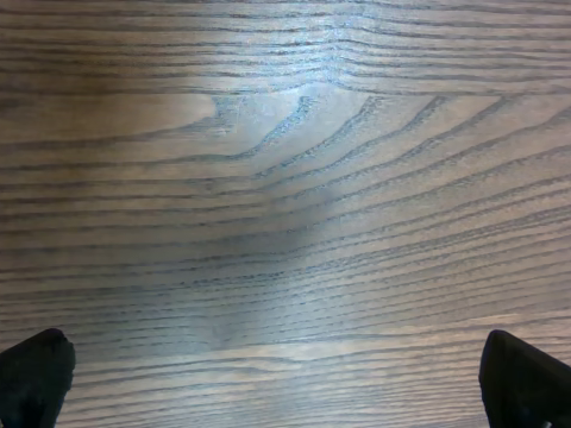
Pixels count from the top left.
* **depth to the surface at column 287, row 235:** 18.3 cm.
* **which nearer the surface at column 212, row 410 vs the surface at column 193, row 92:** The surface at column 193, row 92.
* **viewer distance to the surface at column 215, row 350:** 19.5 cm.
